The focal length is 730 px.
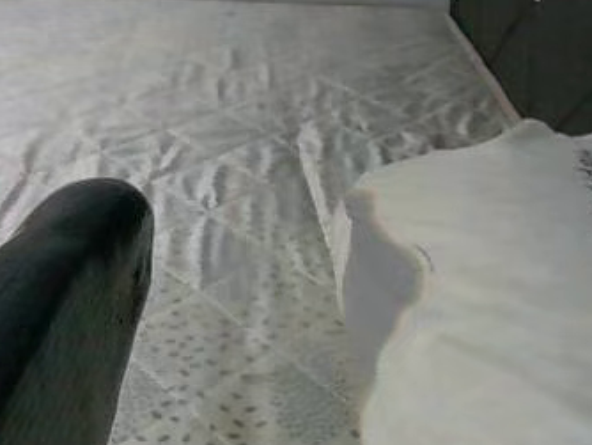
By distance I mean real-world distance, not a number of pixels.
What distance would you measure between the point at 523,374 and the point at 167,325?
343 millimetres

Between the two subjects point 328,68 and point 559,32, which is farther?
point 328,68

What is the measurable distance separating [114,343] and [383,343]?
414 millimetres

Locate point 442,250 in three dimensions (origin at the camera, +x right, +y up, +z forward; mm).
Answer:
(106, -20, 518)

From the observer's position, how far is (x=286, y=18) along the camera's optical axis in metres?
1.31

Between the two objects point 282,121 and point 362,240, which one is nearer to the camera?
point 362,240

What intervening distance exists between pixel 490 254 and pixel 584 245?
6.3cm

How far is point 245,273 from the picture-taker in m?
0.71

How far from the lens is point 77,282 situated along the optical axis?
7.7cm

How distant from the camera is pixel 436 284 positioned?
1.615 ft

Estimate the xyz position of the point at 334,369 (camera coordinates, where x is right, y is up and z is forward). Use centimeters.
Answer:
(3.3, -12.4, 61.8)

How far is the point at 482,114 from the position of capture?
103.1cm

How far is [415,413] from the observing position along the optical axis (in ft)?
1.40

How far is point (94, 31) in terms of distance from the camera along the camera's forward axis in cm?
121.9

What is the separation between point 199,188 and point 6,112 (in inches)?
12.42

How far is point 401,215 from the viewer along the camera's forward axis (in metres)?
0.58

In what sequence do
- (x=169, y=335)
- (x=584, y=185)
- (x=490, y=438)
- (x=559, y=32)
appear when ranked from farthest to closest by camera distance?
(x=559, y=32) → (x=169, y=335) → (x=584, y=185) → (x=490, y=438)

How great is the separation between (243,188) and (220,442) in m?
0.35

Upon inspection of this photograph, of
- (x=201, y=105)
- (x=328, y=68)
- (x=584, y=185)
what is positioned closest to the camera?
(x=584, y=185)

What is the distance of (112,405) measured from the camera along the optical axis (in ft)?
0.31

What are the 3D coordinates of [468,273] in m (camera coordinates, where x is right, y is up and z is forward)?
(0.117, -0.035, 0.487)

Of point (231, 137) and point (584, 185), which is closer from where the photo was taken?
point (584, 185)

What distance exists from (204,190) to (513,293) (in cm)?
45.4
